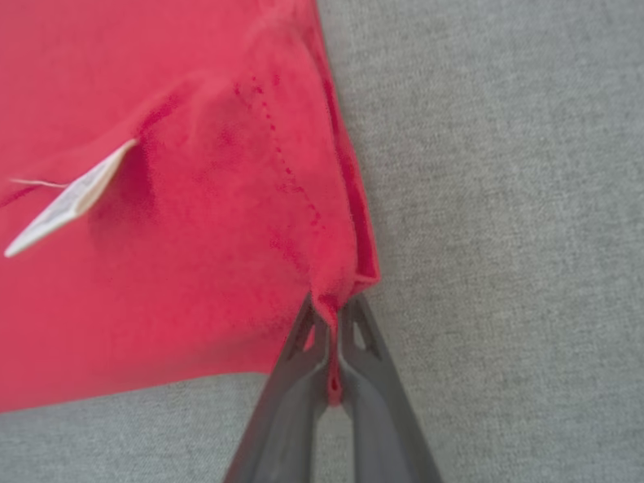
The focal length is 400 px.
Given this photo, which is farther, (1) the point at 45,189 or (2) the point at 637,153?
(1) the point at 45,189

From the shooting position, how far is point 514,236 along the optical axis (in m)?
0.113

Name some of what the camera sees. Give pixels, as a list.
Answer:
- small white label (71, 200)

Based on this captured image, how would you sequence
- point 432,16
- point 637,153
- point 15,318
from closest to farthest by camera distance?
1. point 637,153
2. point 432,16
3. point 15,318

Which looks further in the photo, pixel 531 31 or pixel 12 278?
pixel 12 278

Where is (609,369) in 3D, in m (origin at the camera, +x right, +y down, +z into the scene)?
(0.080, 0.035, 0.102)

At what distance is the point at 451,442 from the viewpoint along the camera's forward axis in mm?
108

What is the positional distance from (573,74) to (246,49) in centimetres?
10.0

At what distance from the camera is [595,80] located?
114mm

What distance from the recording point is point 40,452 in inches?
5.58

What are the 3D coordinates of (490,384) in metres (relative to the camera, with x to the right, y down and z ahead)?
(0.049, 0.041, 0.109)

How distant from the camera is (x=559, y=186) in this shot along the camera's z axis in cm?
11.2

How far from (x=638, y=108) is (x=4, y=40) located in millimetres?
219

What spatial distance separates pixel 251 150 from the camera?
5.26 inches

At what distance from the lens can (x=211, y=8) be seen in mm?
145

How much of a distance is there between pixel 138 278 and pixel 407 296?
0.091 meters

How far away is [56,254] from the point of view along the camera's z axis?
0.149 metres

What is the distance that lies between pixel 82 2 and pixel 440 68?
0.426ft
